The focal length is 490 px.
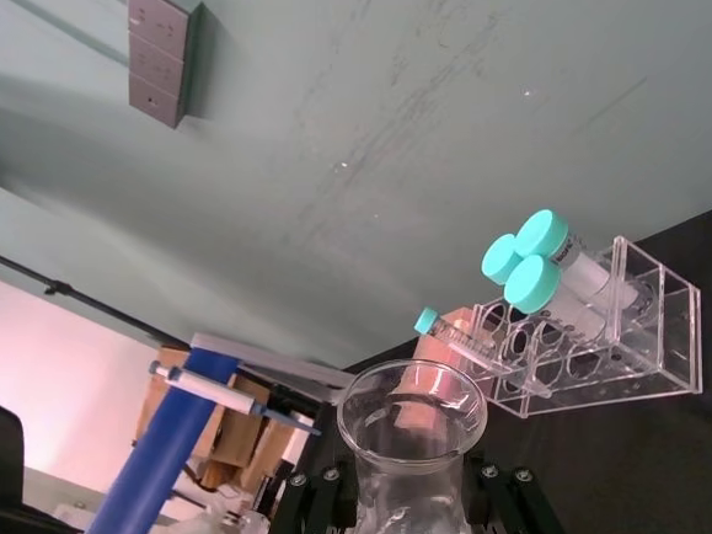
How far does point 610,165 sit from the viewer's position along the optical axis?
66.4 centimetres

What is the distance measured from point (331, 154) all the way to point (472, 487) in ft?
2.556

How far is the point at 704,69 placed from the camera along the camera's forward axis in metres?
0.516

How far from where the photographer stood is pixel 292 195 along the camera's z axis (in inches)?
39.87

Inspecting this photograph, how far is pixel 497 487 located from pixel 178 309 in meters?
1.987

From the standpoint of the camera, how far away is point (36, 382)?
58.24 inches

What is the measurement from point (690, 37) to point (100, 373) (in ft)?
5.474

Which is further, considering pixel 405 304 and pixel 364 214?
pixel 405 304

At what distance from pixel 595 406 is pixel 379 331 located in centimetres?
110.7

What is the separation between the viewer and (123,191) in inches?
48.68

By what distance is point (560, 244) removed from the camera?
0.285 m

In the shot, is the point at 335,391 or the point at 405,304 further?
the point at 405,304

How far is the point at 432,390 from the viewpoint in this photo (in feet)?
0.503

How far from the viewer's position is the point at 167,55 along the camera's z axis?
732 millimetres

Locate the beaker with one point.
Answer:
[411, 415]

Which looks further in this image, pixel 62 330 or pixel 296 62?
pixel 62 330

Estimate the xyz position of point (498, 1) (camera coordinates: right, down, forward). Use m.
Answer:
(0.163, -0.303, 0.540)

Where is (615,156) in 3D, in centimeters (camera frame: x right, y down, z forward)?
(35.6, -15.1, 64.9)
